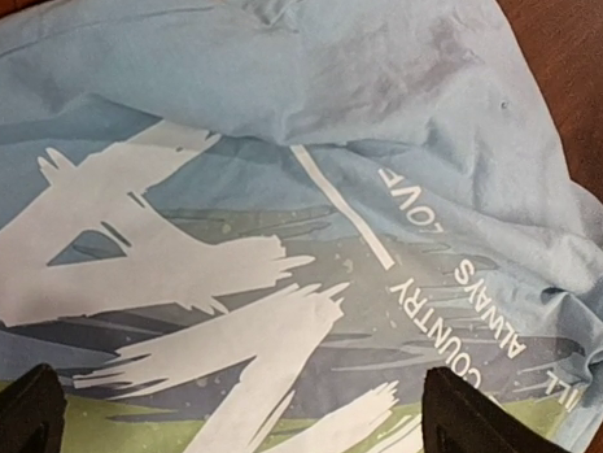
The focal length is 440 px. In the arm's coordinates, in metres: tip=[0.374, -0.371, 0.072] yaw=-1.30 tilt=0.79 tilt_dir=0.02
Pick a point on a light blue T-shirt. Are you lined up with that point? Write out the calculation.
Light blue T-shirt: at (262, 204)
Spot straight below the gripper: (202, 368)
Error right in the picture ≈ 0.023 m
Error up in the picture ≈ 0.064 m
Picture right, in the arm's axes = (cos(yaw), sin(yaw)) = (cos(-1.30), sin(-1.30)) = (0.267, -0.964)
Picture up, in the arm's axes = (-sin(yaw), cos(yaw)) = (0.964, 0.267)
Move = error right × picture right + error up × picture up = 0.023 × (0.267, -0.964) + 0.064 × (0.964, 0.267) = (0.068, -0.005) m
Goal = tip + move = (0.374, -0.371) + (0.068, -0.005) = (0.442, -0.376) m
Length of the move = √(0.068² + (-0.005)²) = 0.068 m
Lined up (within 0.02 m)? 0.068 ≥ 0.02, so no
